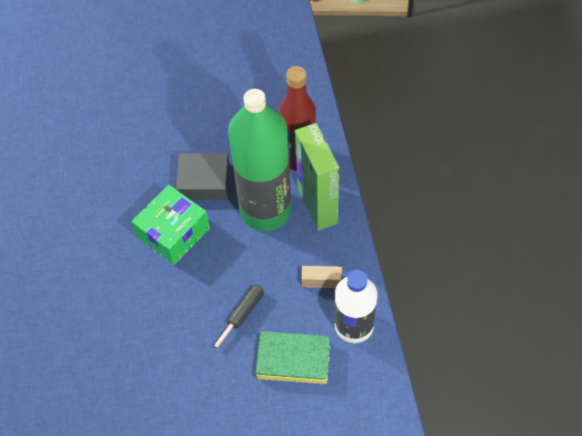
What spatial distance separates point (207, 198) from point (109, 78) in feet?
1.090

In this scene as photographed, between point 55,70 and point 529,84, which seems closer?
point 55,70

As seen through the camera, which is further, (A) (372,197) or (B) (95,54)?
(A) (372,197)

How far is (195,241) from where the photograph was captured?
1.625 metres

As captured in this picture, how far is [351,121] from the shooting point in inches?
103.05

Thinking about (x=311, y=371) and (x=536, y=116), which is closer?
(x=311, y=371)

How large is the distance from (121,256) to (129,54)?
435 mm

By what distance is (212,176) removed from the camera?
5.421ft

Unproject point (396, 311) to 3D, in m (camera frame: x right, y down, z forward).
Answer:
(0.254, 0.223, 2.332)

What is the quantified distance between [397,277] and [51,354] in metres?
1.060

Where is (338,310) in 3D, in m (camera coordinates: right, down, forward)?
(0.072, 0.138, 1.458)

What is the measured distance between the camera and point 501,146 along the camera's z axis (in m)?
2.562

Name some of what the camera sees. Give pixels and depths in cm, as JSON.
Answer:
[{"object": "box", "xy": [203, 176], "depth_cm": 165.3}, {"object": "block", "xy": [321, 276], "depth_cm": 155.5}]

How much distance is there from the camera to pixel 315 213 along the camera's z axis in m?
1.606

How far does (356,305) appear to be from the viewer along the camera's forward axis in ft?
4.679

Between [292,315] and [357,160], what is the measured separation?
105.8 cm

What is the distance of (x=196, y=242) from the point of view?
5.343 ft

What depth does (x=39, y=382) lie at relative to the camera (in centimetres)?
151.2
